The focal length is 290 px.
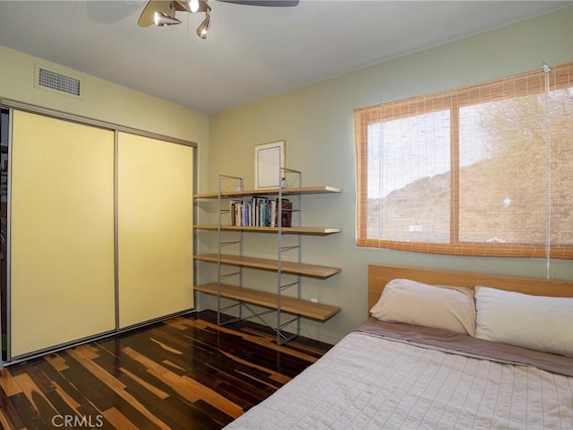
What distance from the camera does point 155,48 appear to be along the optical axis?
2.26m

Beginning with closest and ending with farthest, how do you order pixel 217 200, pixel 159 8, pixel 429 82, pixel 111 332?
pixel 159 8 → pixel 429 82 → pixel 111 332 → pixel 217 200

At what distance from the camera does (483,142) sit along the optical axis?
2.09m

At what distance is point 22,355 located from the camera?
235cm

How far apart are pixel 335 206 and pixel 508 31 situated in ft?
5.76

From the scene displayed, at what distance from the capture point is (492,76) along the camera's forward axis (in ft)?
6.78

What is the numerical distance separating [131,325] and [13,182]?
1.72 metres

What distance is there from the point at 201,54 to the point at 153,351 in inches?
102

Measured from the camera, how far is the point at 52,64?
2464 millimetres

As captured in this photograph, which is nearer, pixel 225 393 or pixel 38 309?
pixel 225 393

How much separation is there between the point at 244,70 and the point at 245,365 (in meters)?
2.55

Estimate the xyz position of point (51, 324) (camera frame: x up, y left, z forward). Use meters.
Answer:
(-0.96, 2.07, 2.50)

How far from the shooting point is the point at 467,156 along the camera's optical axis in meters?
2.15

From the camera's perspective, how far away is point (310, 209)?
2.90 metres

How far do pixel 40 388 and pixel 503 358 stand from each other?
2.91m

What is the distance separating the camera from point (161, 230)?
10.9 feet

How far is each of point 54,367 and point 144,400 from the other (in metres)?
0.98

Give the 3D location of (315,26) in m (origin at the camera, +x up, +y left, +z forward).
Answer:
(1.32, -0.20, 2.02)

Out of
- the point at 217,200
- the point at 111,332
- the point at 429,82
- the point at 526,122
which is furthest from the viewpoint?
the point at 217,200

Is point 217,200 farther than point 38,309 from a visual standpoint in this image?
Yes

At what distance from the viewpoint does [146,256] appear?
318cm

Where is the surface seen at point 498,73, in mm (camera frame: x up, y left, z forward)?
(996, -1490, 2048)
